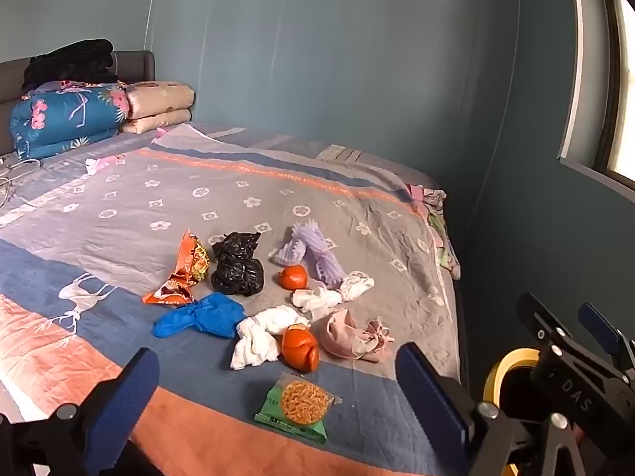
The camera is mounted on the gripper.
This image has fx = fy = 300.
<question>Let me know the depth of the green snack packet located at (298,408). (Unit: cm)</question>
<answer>Close to 26.9cm.</answer>
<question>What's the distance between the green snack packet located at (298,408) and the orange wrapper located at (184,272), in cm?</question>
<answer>Around 26.2cm.</answer>
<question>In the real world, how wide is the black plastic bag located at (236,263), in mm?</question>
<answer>Probably around 73mm.</answer>
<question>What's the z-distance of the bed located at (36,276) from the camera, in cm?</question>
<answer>40.8cm.</answer>
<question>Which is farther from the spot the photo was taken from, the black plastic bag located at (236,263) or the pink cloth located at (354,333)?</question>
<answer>The black plastic bag is more distant.</answer>
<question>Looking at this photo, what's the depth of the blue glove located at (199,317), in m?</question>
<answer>That's 0.379m.</answer>
